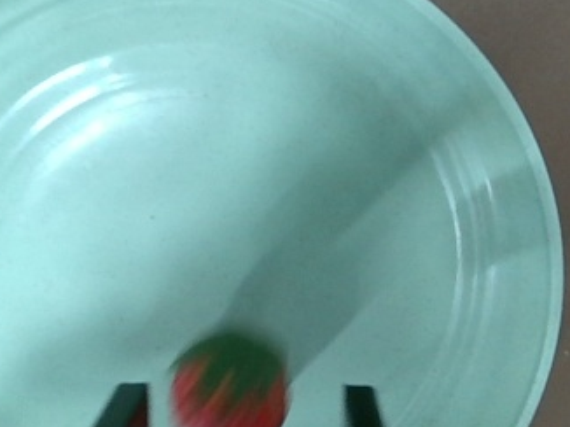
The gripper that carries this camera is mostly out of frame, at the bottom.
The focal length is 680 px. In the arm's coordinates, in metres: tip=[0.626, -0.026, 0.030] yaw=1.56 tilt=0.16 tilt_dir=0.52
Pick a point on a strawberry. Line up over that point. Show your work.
Strawberry: pixel (229, 398)
Going straight down, the gripper lands at: (243, 407)
Error right in the picture ≈ -0.004 m
Error up in the picture ≈ 0.002 m
Picture right, in the arm's axes = (cos(yaw), sin(yaw)) = (cos(1.56), sin(1.56)) = (0.011, 1.000)
Picture up, in the arm's axes = (-sin(yaw), cos(yaw)) = (-1.000, 0.011)
Move = error right × picture right + error up × picture up = -0.004 × (0.011, 1.000) + 0.002 × (-1.000, 0.011) = (-0.002, -0.004) m
Goal = tip + move = (0.626, -0.026) + (-0.002, -0.004) = (0.624, -0.030) m
Length of the move = √((-0.002)² + (-0.004)²) = 0.004 m
Lined up before the move (within 0.02 m)? 0.004 < 0.02, so yes
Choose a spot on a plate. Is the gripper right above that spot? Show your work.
Plate: pixel (135, 126)
Going straight down, the gripper lands at: (243, 407)
Error right in the picture ≈ -0.027 m
Error up in the picture ≈ 0.068 m
Picture right, in the arm's axes = (cos(yaw), sin(yaw)) = (cos(1.56), sin(1.56)) = (0.011, 1.000)
Picture up, in the arm's axes = (-sin(yaw), cos(yaw)) = (-1.000, 0.011)
Move = error right × picture right + error up × picture up = -0.027 × (0.011, 1.000) + 0.068 × (-1.000, 0.011) = (-0.068, -0.026) m
Goal = tip + move = (0.626, -0.026) + (-0.068, -0.026) = (0.558, -0.052) m
Length of the move = √((-0.068)² + (-0.026)²) = 0.073 m
Lined up (within 0.02 m)? 0.073 ≥ 0.02, so no
